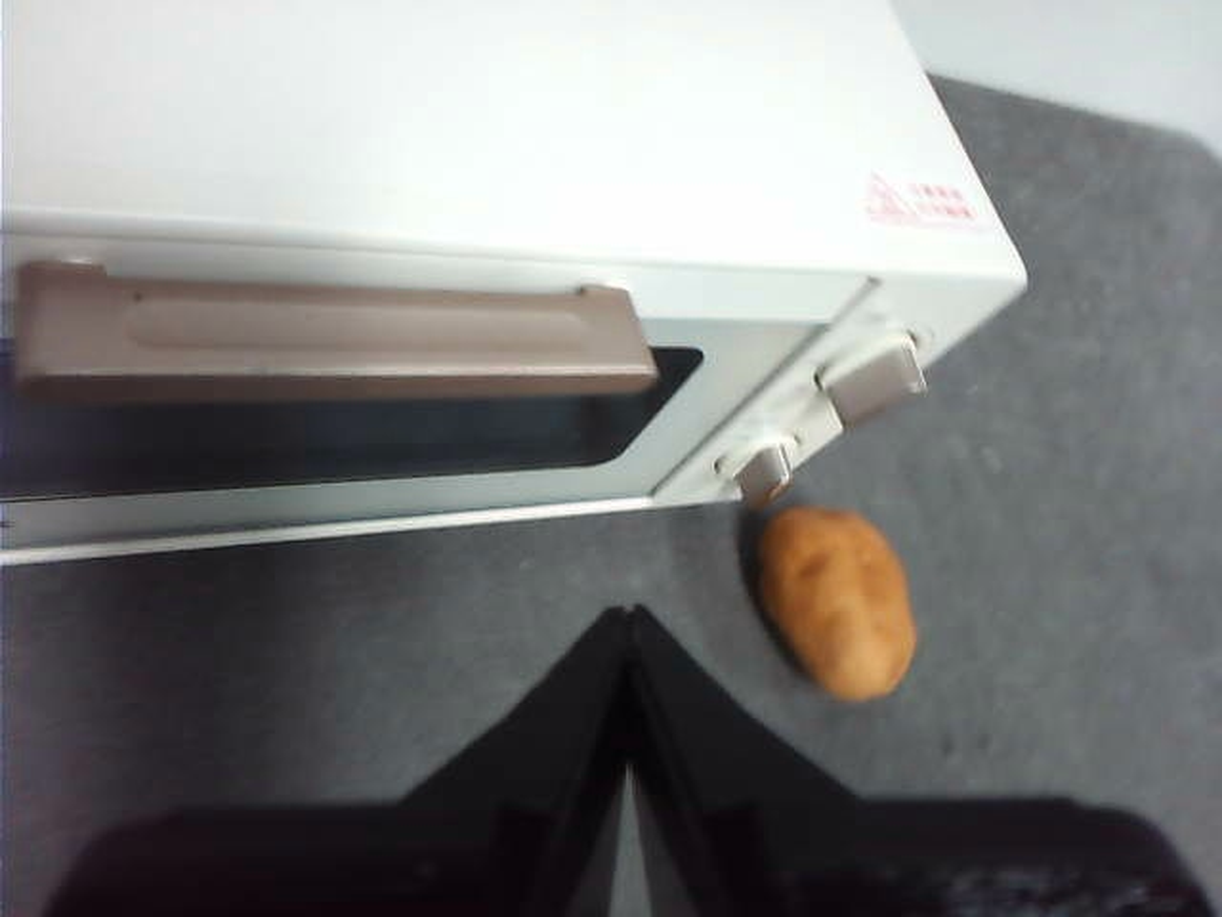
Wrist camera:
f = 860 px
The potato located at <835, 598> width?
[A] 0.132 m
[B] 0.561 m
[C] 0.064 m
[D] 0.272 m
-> [C]
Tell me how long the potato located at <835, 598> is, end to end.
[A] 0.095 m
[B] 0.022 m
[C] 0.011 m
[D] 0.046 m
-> [A]
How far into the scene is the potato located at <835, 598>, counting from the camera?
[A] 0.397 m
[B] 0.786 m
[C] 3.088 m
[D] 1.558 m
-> [A]
